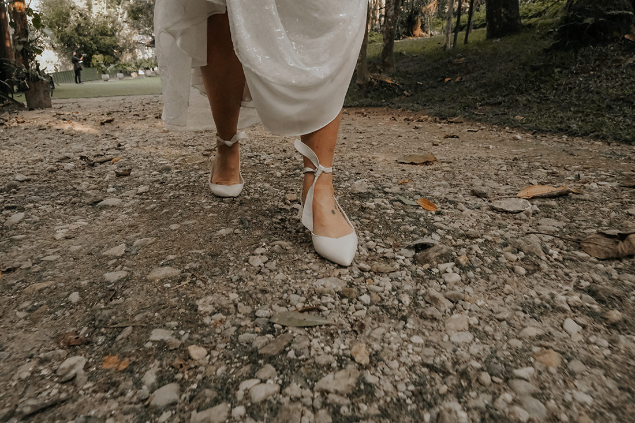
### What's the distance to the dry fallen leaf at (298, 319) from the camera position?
0.696 m

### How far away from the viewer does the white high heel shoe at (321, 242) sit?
0.845 m

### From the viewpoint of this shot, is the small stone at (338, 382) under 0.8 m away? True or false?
true

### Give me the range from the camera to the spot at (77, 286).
0.771 m

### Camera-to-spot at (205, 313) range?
0.708 m

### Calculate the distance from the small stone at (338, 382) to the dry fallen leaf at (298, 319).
0.130 m

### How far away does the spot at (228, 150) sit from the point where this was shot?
1.128 m

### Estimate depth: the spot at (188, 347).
0.643 m

